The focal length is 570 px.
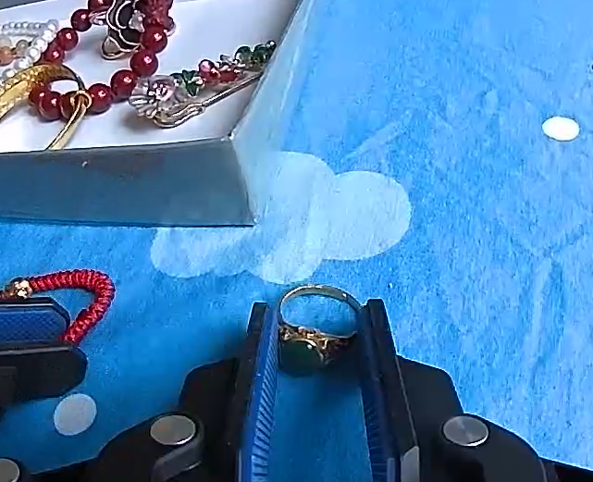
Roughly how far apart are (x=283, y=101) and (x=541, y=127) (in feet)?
0.279

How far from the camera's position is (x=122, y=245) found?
6.61 inches

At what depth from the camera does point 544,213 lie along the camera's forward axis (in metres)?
0.147

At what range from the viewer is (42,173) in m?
0.159

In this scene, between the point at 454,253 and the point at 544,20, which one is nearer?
the point at 454,253

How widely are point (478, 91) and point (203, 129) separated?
0.099m

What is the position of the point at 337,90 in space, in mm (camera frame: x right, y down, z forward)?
(15, -55, 205)

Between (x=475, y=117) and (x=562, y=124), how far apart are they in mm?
30

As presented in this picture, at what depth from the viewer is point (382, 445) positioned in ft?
0.269

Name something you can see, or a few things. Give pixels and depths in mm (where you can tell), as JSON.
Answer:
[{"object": "grey box", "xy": [17, 189], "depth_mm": 168}, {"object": "green stone", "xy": [317, 332], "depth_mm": 134}, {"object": "bed sheet", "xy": [590, 267], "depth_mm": 132}, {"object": "red braided cord bracelet", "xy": [77, 290]}]

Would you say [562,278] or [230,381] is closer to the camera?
[230,381]

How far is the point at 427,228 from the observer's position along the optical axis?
152 millimetres

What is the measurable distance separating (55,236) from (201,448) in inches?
4.67

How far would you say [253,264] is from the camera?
0.504 ft

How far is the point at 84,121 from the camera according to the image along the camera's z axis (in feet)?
0.709

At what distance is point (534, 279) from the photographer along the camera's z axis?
134 millimetres

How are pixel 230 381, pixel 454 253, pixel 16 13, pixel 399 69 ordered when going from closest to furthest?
pixel 230 381
pixel 454 253
pixel 399 69
pixel 16 13

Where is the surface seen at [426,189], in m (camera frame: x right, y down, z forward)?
(0.038, -0.015, 0.162)
